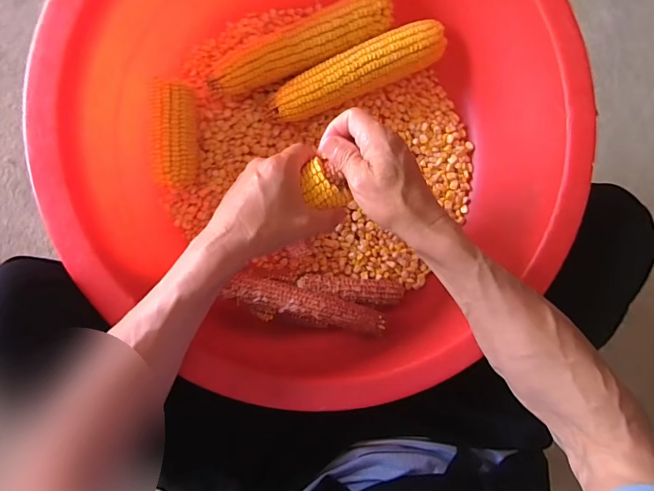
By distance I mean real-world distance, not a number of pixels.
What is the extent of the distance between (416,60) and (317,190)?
0.728 ft

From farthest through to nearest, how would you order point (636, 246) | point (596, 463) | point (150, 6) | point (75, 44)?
point (636, 246) > point (150, 6) > point (75, 44) > point (596, 463)

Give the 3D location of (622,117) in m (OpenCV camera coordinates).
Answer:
(0.728, -0.315, 0.947)

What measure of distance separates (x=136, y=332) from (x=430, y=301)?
0.324 m

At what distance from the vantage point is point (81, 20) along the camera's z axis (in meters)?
0.346

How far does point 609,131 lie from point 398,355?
932 millimetres

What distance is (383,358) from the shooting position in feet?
1.302

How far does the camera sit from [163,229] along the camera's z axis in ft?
1.487

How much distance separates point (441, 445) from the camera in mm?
432

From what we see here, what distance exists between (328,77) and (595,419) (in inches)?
16.08

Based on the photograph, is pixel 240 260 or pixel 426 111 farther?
pixel 426 111

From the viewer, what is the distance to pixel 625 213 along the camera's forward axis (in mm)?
457

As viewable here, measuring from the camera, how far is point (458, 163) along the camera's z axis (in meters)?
0.497

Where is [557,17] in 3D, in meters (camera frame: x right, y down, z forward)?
(0.219, -0.216, 0.365)

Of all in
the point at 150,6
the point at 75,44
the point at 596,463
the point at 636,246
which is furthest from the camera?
the point at 636,246

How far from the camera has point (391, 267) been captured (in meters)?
0.492

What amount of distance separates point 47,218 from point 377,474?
40.0cm

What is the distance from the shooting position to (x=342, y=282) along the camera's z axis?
0.463m

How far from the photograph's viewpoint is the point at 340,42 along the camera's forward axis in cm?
44.1

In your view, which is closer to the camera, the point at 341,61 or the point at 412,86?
the point at 341,61

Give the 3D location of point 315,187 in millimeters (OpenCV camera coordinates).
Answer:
(-11, -53, 352)

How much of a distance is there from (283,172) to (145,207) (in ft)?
0.662
